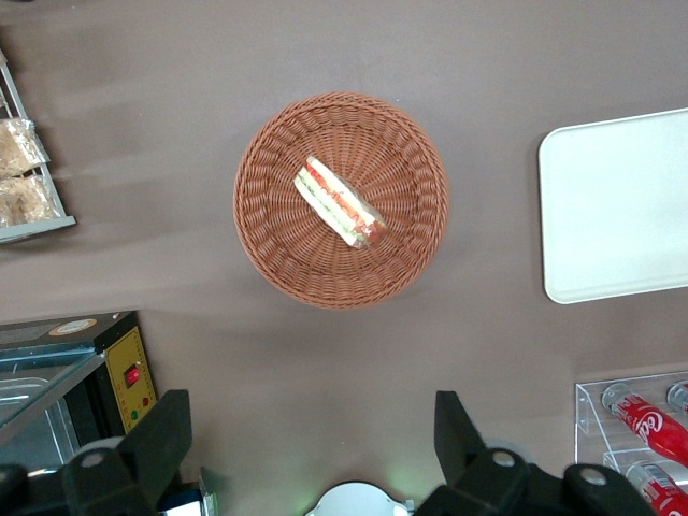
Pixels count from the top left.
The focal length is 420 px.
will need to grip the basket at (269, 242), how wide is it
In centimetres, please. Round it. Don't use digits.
twenty-nine centimetres
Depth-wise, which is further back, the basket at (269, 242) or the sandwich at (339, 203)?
the basket
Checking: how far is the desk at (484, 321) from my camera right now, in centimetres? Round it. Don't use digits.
sixty-six centimetres
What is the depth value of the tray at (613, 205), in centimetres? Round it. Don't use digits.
sixty-two centimetres
